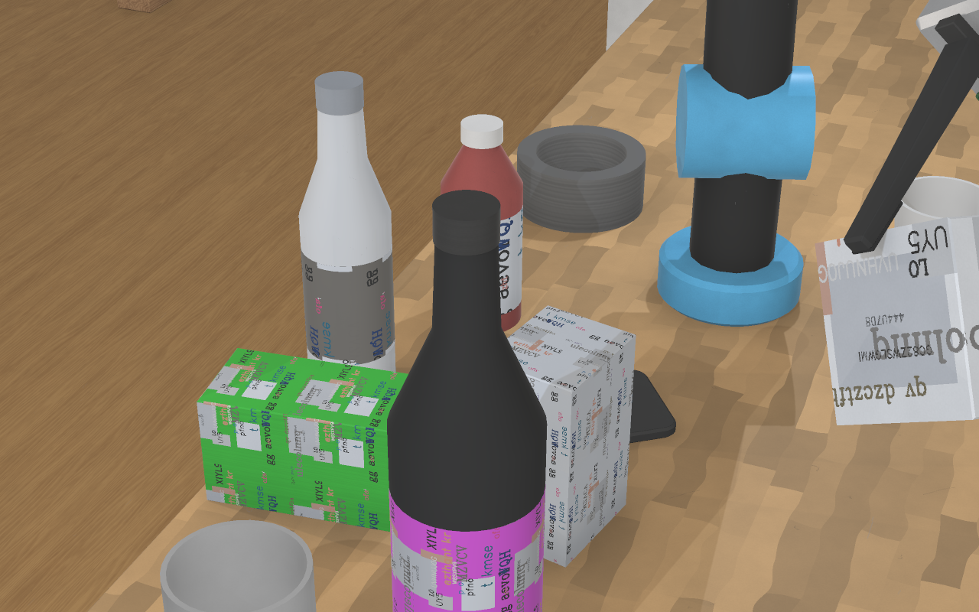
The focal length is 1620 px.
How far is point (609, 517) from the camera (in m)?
1.001
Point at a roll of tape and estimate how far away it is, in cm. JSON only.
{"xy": [577, 190], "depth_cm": 131.0}
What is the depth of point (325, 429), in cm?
96.6
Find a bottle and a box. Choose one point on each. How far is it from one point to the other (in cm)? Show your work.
Bottle: at (466, 439), depth ≈ 73.6 cm
Box: at (299, 437), depth ≈ 97.4 cm
Gap in the image plane ≈ 10.5 cm
Depth gap = 97.4 - 73.6 = 23.8 cm
Distance = √(gap in the image plane² + depth gap²) = √(10.5² + 23.8²) = 26.0 cm
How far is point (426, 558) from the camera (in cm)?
77.1
